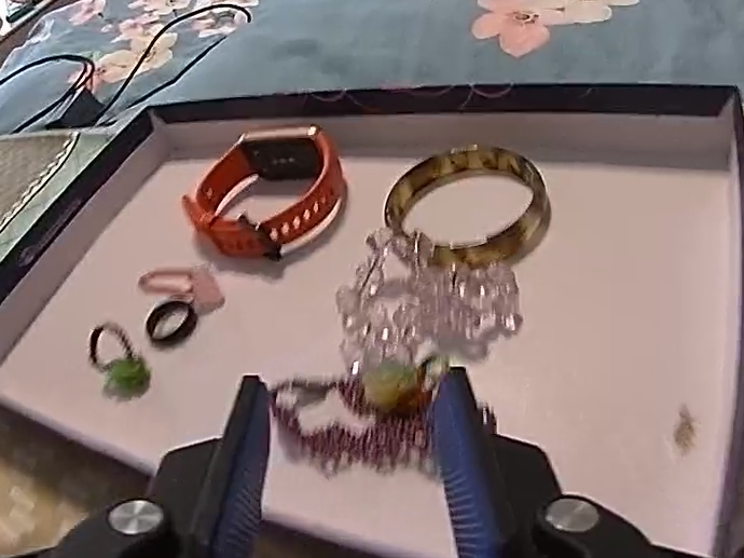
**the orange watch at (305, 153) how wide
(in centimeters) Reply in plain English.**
In reality, the orange watch at (305, 153) is 6.7 cm wide.

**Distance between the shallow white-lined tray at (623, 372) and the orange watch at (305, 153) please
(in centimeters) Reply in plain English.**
In the real scene, the shallow white-lined tray at (623, 372) and the orange watch at (305, 153) are separated by 16.7 cm, point to point.

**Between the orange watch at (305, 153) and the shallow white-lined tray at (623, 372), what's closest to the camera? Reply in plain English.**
Of the orange watch at (305, 153) and the shallow white-lined tray at (623, 372), the camera is closer to the shallow white-lined tray.

